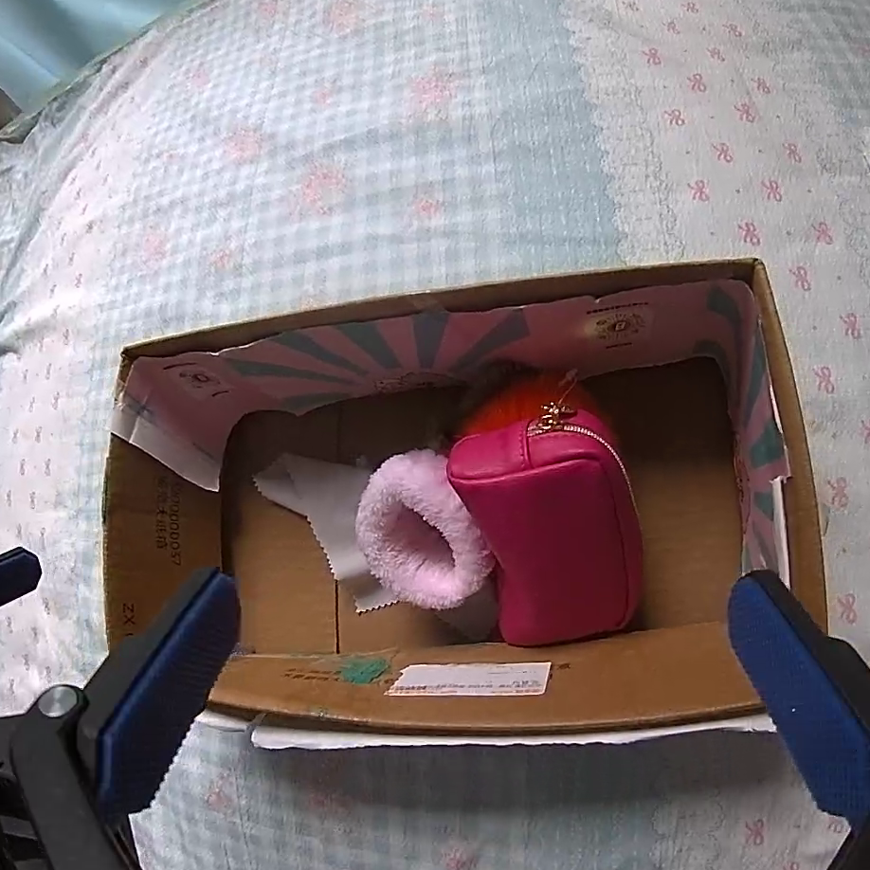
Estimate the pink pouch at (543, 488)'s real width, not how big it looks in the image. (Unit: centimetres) around 6.1 centimetres
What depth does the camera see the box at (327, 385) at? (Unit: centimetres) around 31.0 centimetres
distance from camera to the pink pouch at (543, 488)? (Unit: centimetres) around 22.0 centimetres
